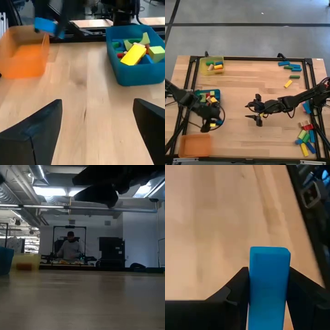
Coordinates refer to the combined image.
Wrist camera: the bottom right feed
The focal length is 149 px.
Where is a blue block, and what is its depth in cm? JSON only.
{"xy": [269, 285], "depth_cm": 8.7}
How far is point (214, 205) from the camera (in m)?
0.287
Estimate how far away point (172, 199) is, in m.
0.270
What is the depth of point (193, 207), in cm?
27.5
